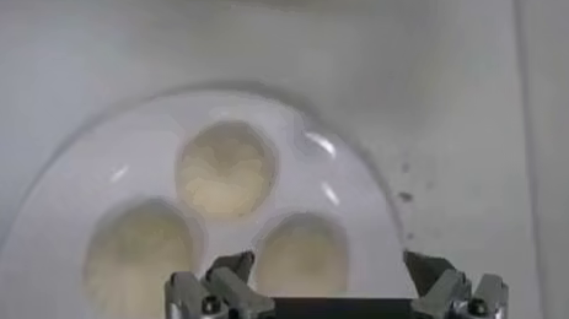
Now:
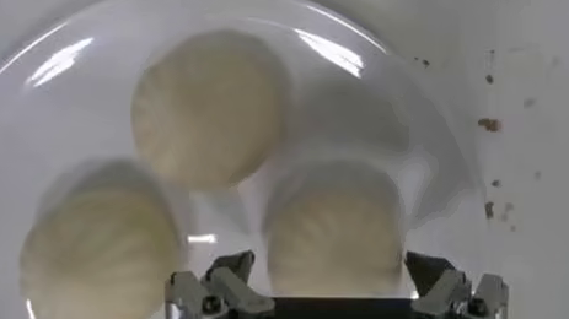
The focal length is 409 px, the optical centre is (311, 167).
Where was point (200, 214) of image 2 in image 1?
[210, 239]
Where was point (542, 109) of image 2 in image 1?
[439, 193]
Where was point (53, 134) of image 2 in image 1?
[121, 175]
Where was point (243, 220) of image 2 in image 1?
[240, 246]
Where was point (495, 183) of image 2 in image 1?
[409, 238]
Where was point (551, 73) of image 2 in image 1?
[444, 170]
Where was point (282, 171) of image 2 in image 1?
[269, 215]
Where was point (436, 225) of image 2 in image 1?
[369, 259]
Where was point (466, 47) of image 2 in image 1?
[391, 149]
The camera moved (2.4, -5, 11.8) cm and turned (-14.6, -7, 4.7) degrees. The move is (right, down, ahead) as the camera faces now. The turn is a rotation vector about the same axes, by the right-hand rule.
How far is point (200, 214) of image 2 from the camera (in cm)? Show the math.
Same point in image 1: (210, 239)
Lens distortion: small
With the camera's turn undone = (210, 239) rotated by (14.6, 7, -4.7) degrees = (265, 139)
Disparity in y = 139 − 214 = -75 px
Pixels from centre = 139 − 167 = -28 px
Depth = (focal length × move down − pixels from centre × move ahead) / disparity = (409 × (-5) − (-28) × 11.8) / (-75) = (-2045 − (-330.4)) / (-75) = -1714.6 / (-75) = 22.9 cm
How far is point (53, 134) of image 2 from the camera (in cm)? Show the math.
Same point in image 1: (121, 175)
Lens distortion: small
With the camera's turn undone = (121, 175) rotated by (14.6, 7, -4.7) degrees = (172, 85)
Disparity in x = 172 − 53 = 119 px
Pixels from centre = 172 − 311 = -139 px
Depth = (focal length × move right − pixels from centre × move ahead) / disparity = (409 × 2.4 − (-139) × 11.8) / 119 = (981.6 − (-1640.2)) / 119 = 2621.8 / 119 = 22.0 cm
